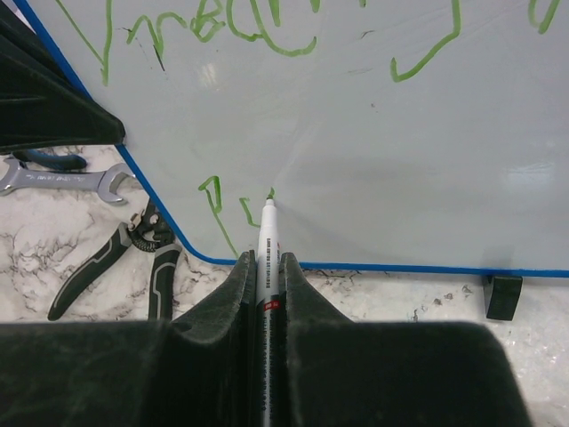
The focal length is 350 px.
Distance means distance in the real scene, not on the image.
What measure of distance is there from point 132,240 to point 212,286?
0.304 feet

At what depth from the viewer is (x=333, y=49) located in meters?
0.129

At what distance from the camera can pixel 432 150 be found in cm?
15.0

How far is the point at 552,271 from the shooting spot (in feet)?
0.609

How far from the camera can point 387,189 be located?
171 mm

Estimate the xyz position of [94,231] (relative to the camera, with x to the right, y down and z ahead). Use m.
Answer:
(-0.185, 0.015, 0.332)

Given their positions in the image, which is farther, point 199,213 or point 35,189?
point 35,189

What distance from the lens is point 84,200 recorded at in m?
0.354

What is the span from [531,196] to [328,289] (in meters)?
0.131

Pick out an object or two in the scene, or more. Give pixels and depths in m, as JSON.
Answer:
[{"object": "pen", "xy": [268, 227], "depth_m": 0.166}]

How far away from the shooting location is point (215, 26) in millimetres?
133

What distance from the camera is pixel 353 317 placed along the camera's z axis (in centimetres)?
22.7

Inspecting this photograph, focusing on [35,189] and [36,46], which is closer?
[36,46]

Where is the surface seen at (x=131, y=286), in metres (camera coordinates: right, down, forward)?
(-0.133, 0.060, 0.295)

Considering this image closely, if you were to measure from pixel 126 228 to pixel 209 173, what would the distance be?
15.9 cm

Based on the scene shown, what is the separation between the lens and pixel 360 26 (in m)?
0.121

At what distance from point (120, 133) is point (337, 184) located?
0.379 feet

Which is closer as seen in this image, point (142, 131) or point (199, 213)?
point (142, 131)
